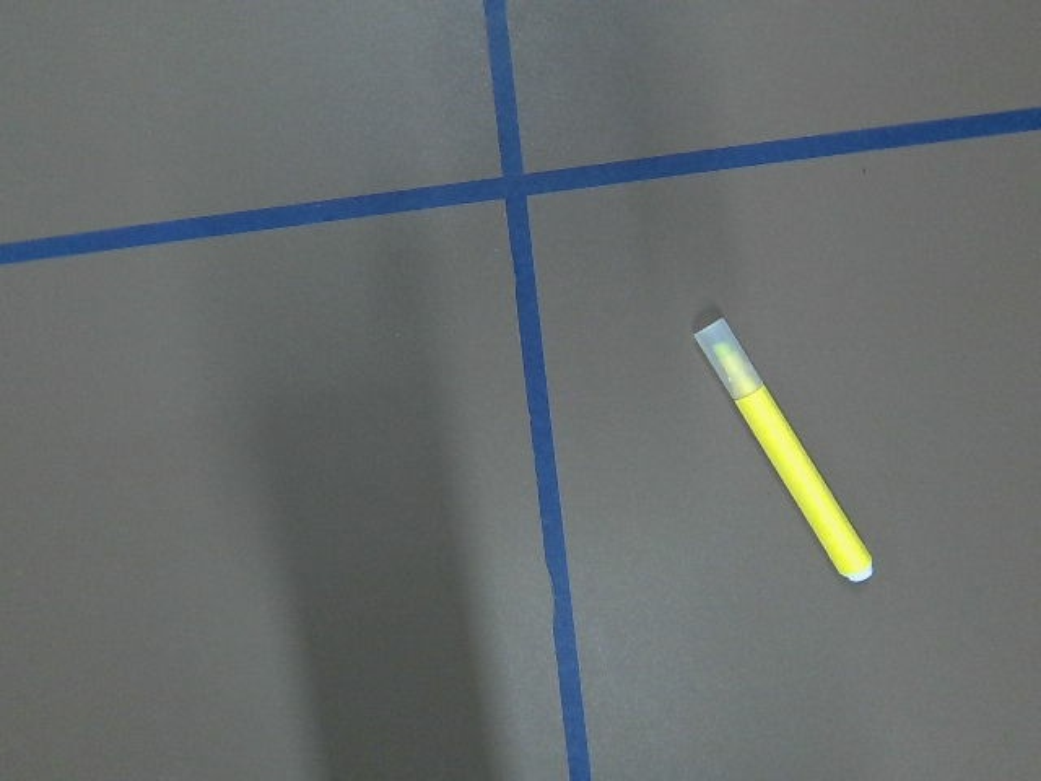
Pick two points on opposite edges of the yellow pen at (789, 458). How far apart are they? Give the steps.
Actual size ≈ 13.5 cm
Edge pixels: (708, 326), (864, 580)
Size in the image = √((864 - 708)² + (580 - 326)²) = 298 px
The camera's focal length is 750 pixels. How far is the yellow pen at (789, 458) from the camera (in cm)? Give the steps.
Depth = focal length · actual size / size in the image = 750 · 13.5 / 298 = 34.0 cm
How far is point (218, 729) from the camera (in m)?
0.370
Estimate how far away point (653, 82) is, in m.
0.348
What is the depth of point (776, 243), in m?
0.348
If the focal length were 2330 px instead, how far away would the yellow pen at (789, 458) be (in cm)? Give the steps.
Depth = focal length · actual size / size in the image = 2330 · 13.5 / 298 = 105.6 cm
